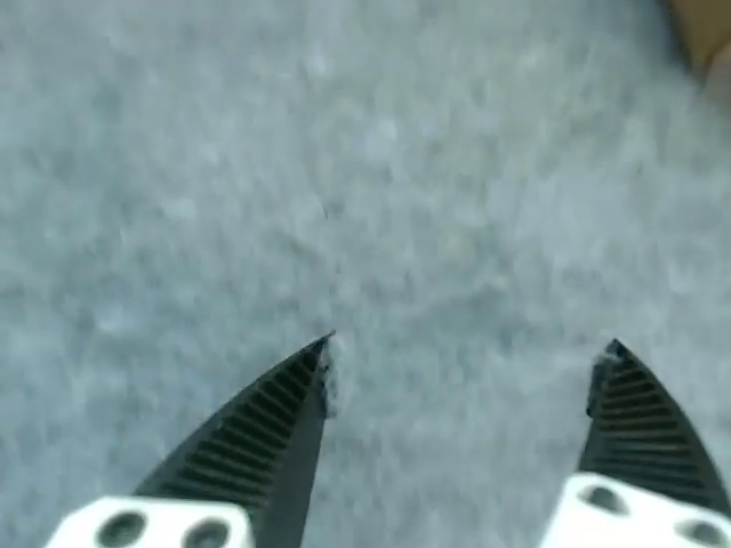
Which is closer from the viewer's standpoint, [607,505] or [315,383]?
[607,505]

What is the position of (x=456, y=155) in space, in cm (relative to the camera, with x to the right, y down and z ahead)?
(2.7, -3.5, 15.2)

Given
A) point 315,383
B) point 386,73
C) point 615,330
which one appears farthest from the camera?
point 386,73

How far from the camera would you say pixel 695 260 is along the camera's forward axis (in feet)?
0.46

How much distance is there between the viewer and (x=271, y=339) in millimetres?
146

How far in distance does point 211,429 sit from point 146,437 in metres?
0.06

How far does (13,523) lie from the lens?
0.470 ft

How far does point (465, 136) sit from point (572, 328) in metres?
0.06

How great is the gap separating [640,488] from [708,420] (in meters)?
0.07

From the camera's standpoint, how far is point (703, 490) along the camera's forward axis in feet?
0.26

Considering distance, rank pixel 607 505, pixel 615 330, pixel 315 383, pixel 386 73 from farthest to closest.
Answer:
pixel 386 73, pixel 615 330, pixel 315 383, pixel 607 505

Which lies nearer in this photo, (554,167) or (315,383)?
(315,383)

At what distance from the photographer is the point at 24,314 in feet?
0.51

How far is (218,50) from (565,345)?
13.8 cm

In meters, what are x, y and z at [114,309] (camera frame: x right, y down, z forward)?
(-0.074, 0.011, 0.152)

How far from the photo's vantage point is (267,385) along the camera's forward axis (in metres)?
0.11

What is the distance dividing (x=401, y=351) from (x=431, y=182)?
0.05 metres

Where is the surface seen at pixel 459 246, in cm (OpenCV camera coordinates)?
(2.7, -0.8, 14.6)

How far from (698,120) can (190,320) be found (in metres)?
0.16

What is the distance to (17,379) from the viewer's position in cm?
15.1

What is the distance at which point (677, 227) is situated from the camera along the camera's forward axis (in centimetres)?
14.2

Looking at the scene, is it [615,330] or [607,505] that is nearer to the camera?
[607,505]

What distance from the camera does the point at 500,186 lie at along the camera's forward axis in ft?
0.49
